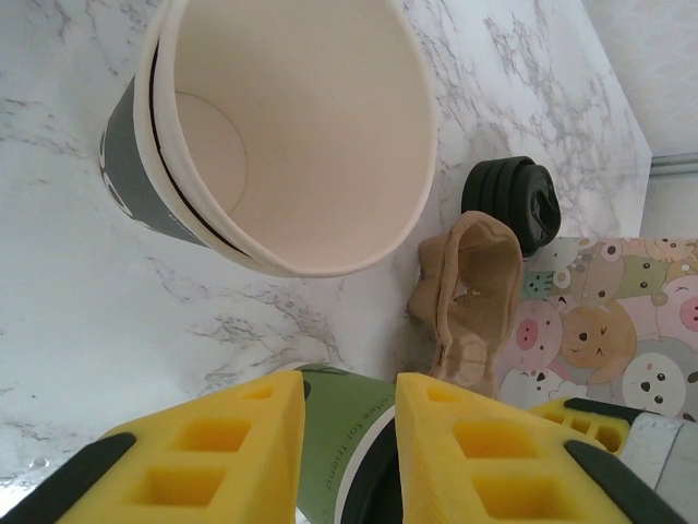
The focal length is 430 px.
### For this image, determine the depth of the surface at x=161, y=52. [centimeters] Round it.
8 centimeters

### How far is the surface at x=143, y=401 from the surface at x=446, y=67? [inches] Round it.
13 inches

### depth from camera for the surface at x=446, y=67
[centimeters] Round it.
35 centimeters

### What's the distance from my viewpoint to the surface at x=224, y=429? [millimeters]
71 millimeters

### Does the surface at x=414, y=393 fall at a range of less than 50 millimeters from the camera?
no

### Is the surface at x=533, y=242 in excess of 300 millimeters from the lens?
yes

